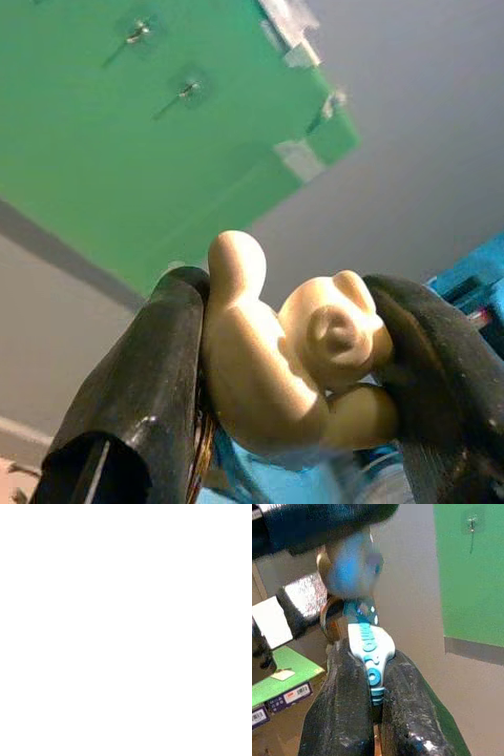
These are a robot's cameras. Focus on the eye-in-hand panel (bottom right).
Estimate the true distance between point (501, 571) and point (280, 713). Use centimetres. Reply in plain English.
The straight-line distance between point (501, 571) and point (280, 713) is 67.5 cm.
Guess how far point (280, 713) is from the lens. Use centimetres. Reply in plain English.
The camera depth at point (280, 713) is 74.7 cm.
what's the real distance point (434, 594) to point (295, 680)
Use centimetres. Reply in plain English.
From point (434, 594) to point (295, 680) it is 46.5 cm.
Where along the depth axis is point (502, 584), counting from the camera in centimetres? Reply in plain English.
The distance between the lens and point (502, 584) is 62.6 cm.
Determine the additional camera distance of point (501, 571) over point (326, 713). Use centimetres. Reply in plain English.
The distance from the camera to point (501, 571) exceeds that to point (326, 713) by 55.5 cm.
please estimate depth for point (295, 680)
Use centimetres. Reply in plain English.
Measured from the camera, point (295, 680) is 74.0 cm away.
